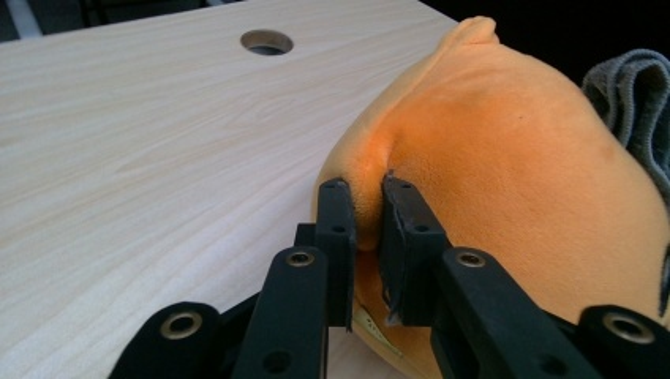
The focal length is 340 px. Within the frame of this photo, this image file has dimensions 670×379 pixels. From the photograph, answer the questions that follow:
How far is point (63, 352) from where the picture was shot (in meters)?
0.14

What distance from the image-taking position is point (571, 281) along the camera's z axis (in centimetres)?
10.1

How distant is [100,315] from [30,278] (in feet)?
0.13

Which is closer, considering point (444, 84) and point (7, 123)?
point (444, 84)

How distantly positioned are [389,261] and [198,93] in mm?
230

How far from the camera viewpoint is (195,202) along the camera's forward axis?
0.20 metres

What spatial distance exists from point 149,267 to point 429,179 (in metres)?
0.14

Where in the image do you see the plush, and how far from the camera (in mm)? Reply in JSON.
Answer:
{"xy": [504, 158], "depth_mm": 107}

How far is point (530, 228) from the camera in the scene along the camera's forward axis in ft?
0.34

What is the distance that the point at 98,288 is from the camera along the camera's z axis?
0.524 feet

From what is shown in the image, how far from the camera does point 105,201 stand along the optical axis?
0.19 m

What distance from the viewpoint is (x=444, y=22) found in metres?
0.43

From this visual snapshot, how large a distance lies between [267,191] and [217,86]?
116 millimetres

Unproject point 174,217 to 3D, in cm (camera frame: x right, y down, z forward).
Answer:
(-8.9, 1.5, 19.1)

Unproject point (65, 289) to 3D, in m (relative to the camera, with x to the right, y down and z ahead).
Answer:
(-0.124, 0.046, 0.157)

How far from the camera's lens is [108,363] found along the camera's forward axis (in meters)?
0.14

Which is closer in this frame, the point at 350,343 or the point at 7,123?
the point at 350,343
